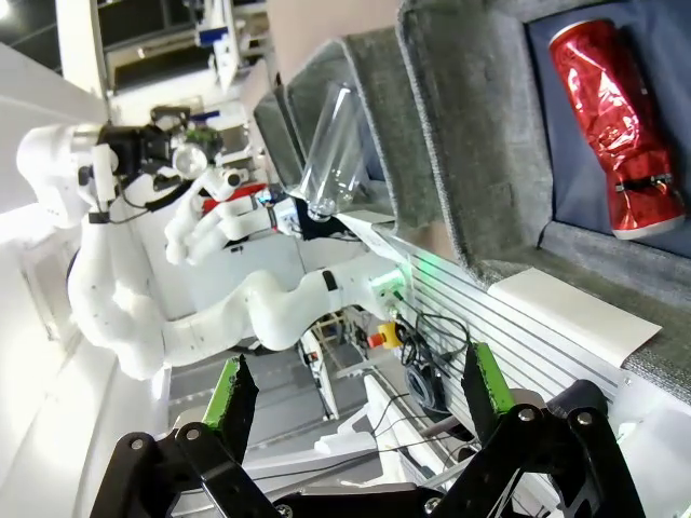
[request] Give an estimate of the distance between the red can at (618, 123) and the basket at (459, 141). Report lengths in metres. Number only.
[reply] 0.137
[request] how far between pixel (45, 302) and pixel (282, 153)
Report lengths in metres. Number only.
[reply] 2.464
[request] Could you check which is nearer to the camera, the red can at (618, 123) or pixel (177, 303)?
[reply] red can at (618, 123)
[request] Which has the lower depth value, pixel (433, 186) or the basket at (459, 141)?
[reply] basket at (459, 141)
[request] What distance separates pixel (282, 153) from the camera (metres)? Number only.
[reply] 0.948
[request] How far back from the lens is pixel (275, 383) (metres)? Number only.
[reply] 4.448
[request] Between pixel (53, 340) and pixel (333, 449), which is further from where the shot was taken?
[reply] pixel (53, 340)
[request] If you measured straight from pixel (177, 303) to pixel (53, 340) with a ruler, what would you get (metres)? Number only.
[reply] 3.363
